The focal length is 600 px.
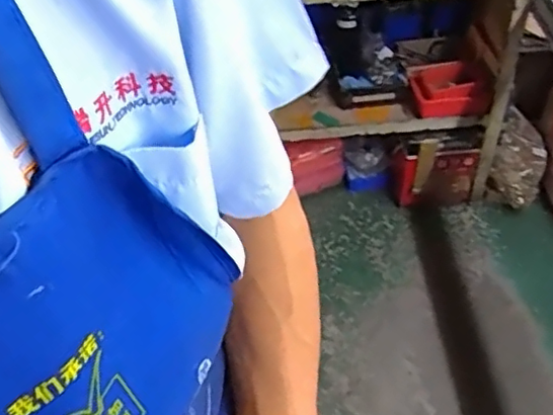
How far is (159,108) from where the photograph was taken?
0.26 metres

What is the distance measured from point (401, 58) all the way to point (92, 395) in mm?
1460

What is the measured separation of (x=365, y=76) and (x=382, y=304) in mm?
613

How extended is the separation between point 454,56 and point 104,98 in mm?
1481

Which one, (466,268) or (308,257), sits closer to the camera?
(308,257)

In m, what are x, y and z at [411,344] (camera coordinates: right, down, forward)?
(0.346, 0.349, 1.522)

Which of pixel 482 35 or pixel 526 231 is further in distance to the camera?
pixel 526 231

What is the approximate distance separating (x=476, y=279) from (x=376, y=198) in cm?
37.4

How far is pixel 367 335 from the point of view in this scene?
151.3 cm

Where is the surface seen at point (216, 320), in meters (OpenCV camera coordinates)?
(-0.033, 0.063, 0.338)

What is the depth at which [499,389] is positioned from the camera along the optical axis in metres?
1.47

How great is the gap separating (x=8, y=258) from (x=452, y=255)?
1601 mm

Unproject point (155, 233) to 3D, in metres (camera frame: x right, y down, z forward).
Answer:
(-0.056, 0.012, 0.284)

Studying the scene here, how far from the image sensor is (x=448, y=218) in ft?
5.83

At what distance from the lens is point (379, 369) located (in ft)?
4.79

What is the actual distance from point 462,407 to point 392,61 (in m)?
0.90

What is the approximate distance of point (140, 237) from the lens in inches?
10.70

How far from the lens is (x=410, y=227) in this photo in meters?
1.75

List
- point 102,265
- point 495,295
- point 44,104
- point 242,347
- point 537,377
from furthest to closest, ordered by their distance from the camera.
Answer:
point 495,295, point 537,377, point 242,347, point 102,265, point 44,104

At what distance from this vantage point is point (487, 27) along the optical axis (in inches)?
57.93

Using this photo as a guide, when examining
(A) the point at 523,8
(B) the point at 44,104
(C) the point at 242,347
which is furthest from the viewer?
(A) the point at 523,8

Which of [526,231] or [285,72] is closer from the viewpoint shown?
[285,72]

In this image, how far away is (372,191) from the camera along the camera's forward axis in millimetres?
1811
